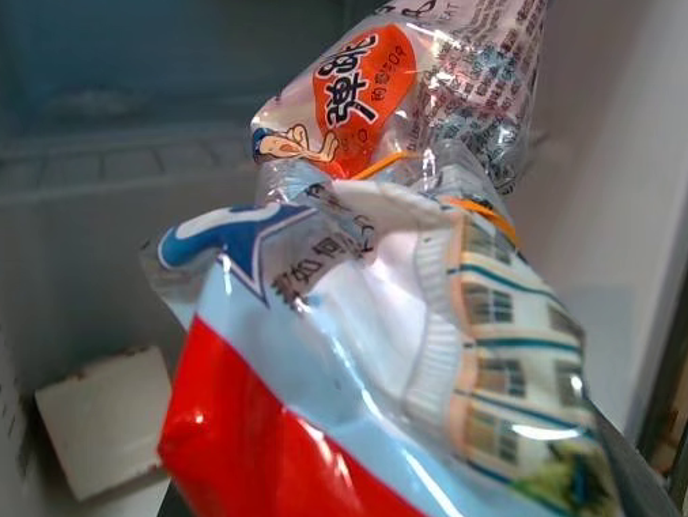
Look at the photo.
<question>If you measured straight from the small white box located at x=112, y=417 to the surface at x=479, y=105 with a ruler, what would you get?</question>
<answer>30.1 cm</answer>
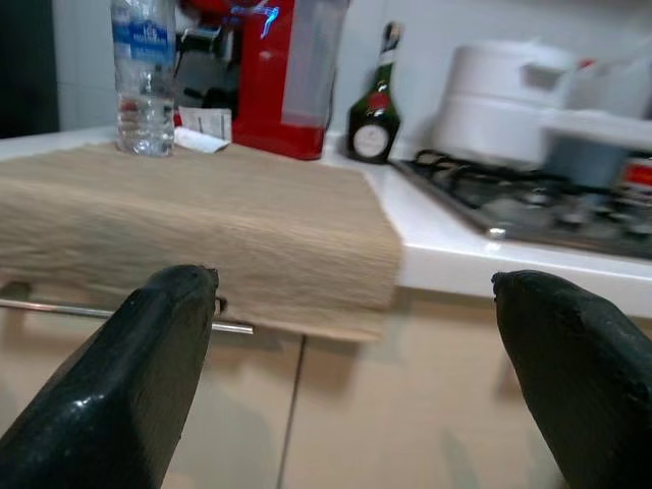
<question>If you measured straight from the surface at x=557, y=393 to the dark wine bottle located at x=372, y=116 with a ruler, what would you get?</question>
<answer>67.8 cm</answer>
